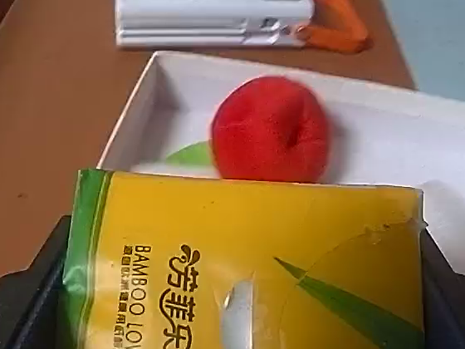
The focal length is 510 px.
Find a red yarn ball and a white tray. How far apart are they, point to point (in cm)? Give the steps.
Red yarn ball: pixel (269, 130), depth ≈ 25.2 cm
White tray: pixel (413, 117), depth ≈ 31.8 cm
Offset in the image plane ≈ 9.7 cm
Depth offset = 31.8 - 25.2 = 6.6 cm
Straight-line distance = sqrt(offset in the image plane^2 + depth offset^2) = sqrt(9.7^2 + 6.6^2) = 11.7 cm
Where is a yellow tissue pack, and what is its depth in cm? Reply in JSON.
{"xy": [247, 308], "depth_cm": 8.5}
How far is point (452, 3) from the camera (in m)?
0.49
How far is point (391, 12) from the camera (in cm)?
46.6
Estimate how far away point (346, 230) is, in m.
0.09
